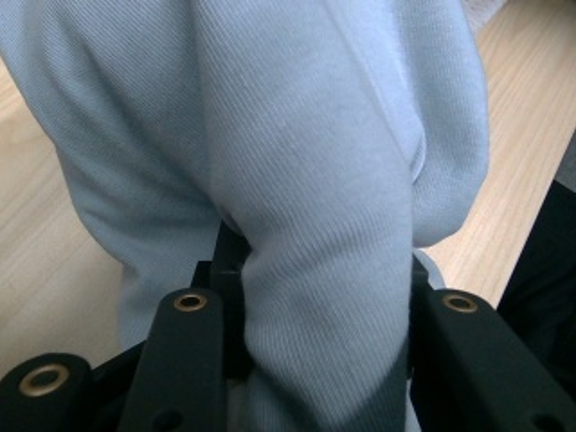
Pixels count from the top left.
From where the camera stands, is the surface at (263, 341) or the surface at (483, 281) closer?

It looks like the surface at (263, 341) is nearer.

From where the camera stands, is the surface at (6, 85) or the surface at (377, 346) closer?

It looks like the surface at (377, 346) is nearer.

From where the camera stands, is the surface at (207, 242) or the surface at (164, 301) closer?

It looks like the surface at (164, 301) is nearer.

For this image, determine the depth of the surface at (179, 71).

About 7.7 cm.

